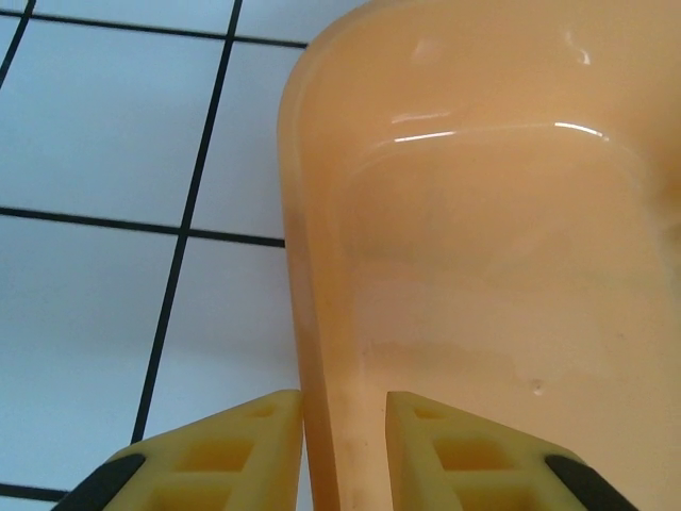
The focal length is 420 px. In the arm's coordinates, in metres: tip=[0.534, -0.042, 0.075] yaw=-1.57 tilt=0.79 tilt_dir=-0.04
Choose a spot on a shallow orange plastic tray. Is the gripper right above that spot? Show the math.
Shallow orange plastic tray: at (481, 151)
Going straight down, the gripper lands at: (335, 408)
Error right in the image ≈ 0.062 m
Error up in the image ≈ 0.106 m
Image right, in the arm's axes = (cos(yaw), sin(yaw)) = (cos(-1.57), sin(-1.57)) = (0.001, -1.000)
Image up, in the arm's axes = (-sin(yaw), cos(yaw)) = (1.000, 0.001)
Move = error right × image right + error up × image up = 0.062 × (0.001, -1.000) + 0.106 × (1.000, 0.001) = (0.106, -0.062) m
Goal = tip + move = (0.534, -0.042) + (0.106, -0.062) = (0.640, -0.104) m
Distance to move = √(0.106² + (-0.062)²) = 0.123 m
Lined up (within 0.02 m)? 0.123 ≥ 0.02, so no
